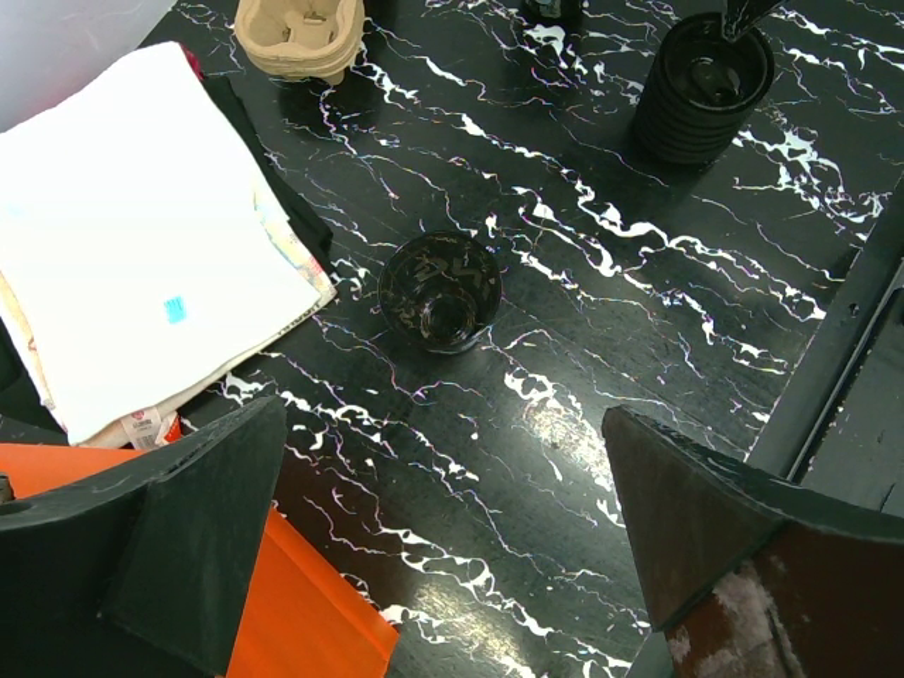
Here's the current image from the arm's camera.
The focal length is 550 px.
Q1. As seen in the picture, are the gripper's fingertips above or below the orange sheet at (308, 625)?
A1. Above.

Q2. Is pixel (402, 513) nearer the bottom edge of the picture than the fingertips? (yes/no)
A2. Yes.

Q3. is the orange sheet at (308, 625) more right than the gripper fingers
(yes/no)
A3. No.

